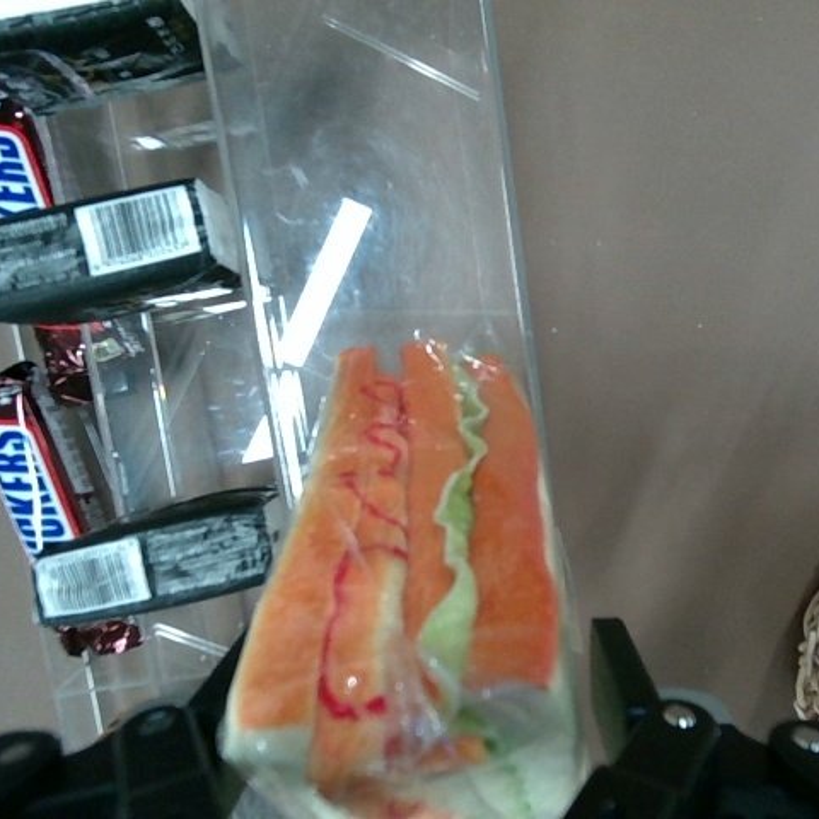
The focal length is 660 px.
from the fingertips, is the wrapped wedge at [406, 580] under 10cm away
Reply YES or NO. YES
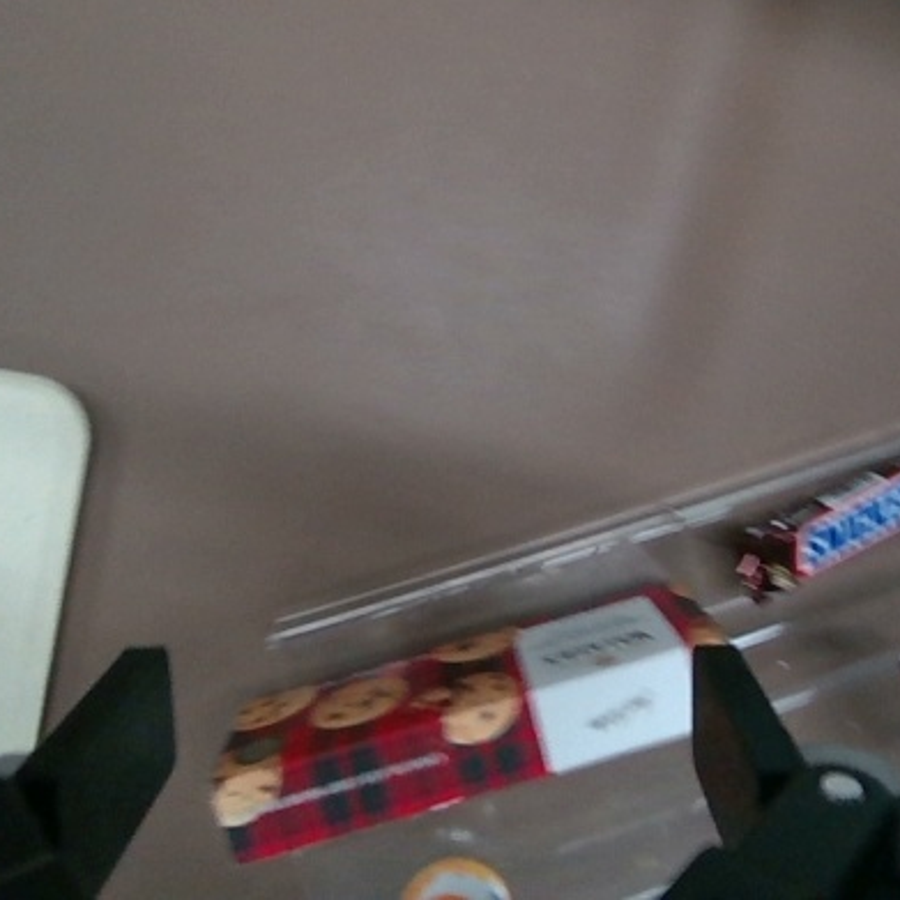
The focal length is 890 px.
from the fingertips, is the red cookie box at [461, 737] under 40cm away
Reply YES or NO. YES
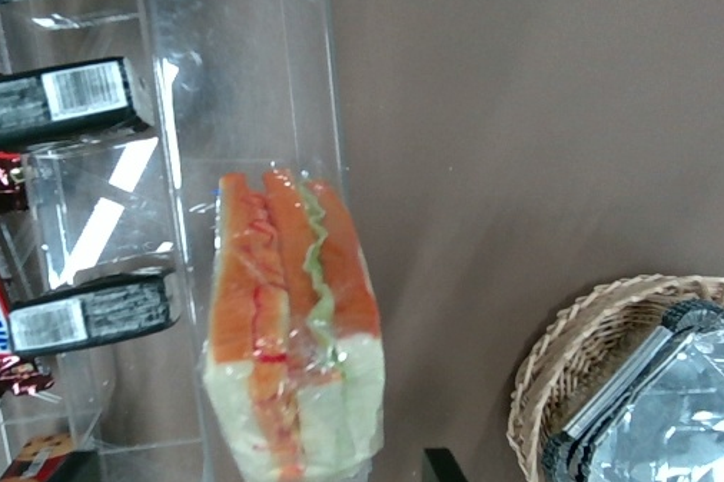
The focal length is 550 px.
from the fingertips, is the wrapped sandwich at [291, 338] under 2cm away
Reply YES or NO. NO
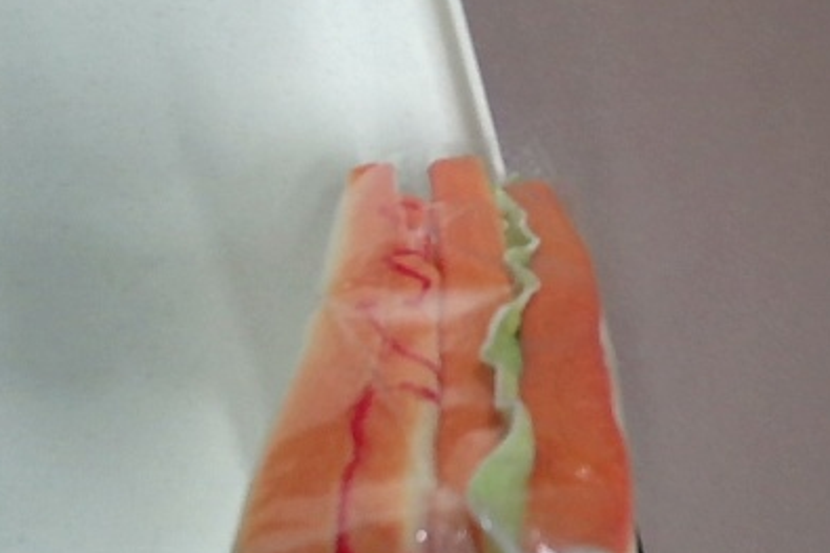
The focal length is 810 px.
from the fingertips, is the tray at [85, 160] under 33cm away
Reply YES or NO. YES
